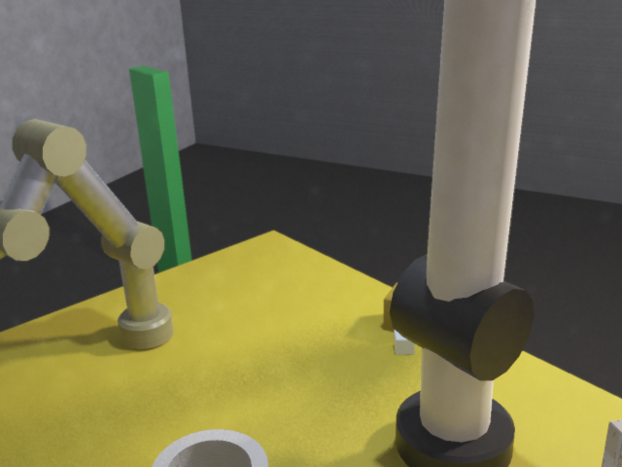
Q: how far away is the block seen at (403, 345) from the camera in this shot
Round it.
A: That's 0.86 metres.
Q: How far away from the viewer does the spot at pixel (480, 201) sit? Round it.
A: Looks like 0.57 metres.
Q: how far away is the spot at pixel (296, 288) from the block seen at (403, 345)
Round it.
A: That's roughly 0.22 metres.
Q: what is distance of the spot at pixel (456, 1) to the camera
Round it.
A: Estimated at 0.53 metres.
Q: Let me know the depth of the spot at pixel (510, 289). Round it.
A: Depth: 0.60 metres.
